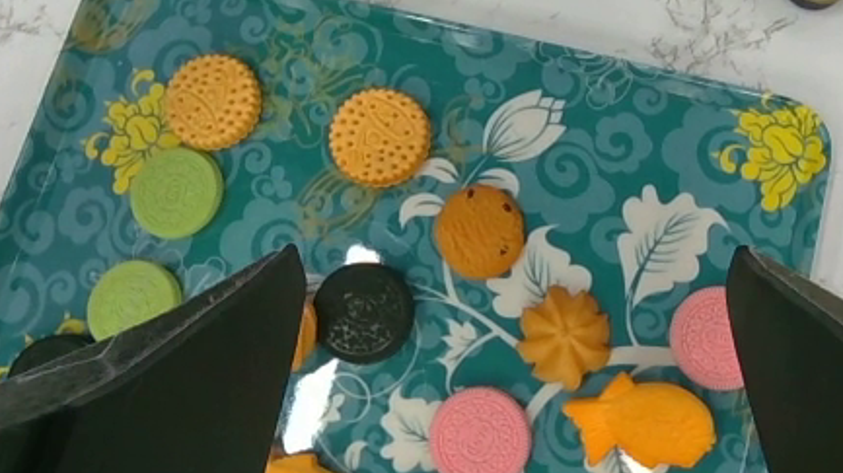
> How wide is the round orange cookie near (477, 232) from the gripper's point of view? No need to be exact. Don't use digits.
four centimetres
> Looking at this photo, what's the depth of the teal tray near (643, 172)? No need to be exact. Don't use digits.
thirty-six centimetres
